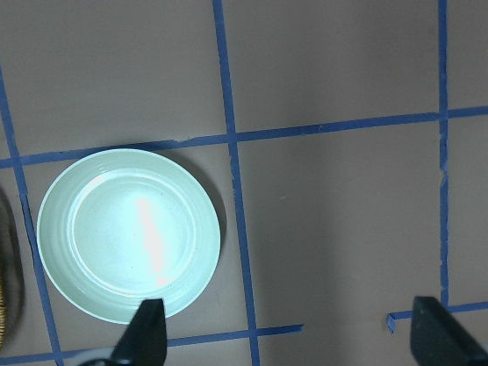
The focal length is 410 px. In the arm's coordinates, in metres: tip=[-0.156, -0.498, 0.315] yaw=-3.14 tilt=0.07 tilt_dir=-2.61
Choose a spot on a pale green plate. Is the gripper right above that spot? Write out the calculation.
Pale green plate: pixel (129, 228)
Where the gripper would land: (257, 196)
Offset right in the picture ~ -0.146 m
Offset up in the picture ~ -0.034 m
Picture right, in the arm's axes = (cos(yaw), sin(yaw)) = (cos(-3.14), sin(-3.14)) = (-1.000, -0.002)
Picture up, in the arm's axes = (-sin(yaw), cos(yaw)) = (0.002, -1.000)
Move = offset right * picture right + offset up * picture up = -0.146 * (-1.000, -0.002) + (-0.034) * (0.002, -1.000) = (0.146, 0.034) m
Target = tip + move = (-0.156, -0.498) + (0.146, 0.034) = (-0.010, -0.464) m
Length of the move = sqrt(0.146**2 + 0.034**2) = 0.150 m
Lined up (within 0.02 m)? 0.150 >= 0.02, so no
